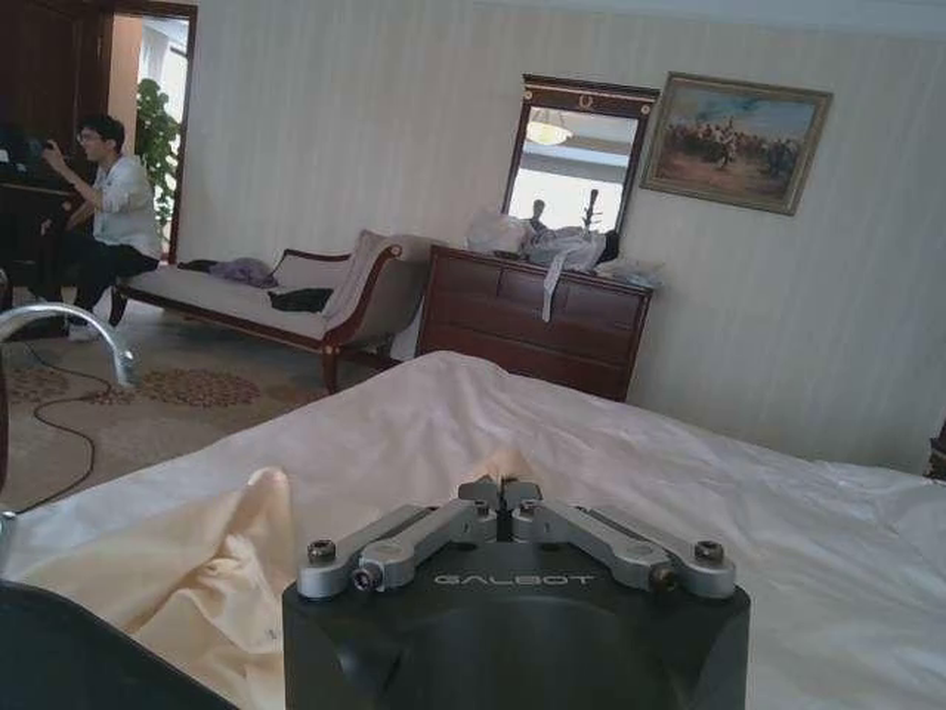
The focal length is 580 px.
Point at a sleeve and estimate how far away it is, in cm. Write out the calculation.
Pixel: (126, 193)
Endpoints: (127, 166), (127, 210)
Size in the image = 210 − 166 = 44 px
Actual size ≈ 25.2 cm
Distance from the camera = focal length × actual size / size in the image = 580 × 25.2 / 44 = 332.2 cm
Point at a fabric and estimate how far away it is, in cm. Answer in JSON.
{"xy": [835, 548], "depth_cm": 88.3}
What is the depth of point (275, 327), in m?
3.156
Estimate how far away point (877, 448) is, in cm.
306.7
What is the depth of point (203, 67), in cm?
393.4
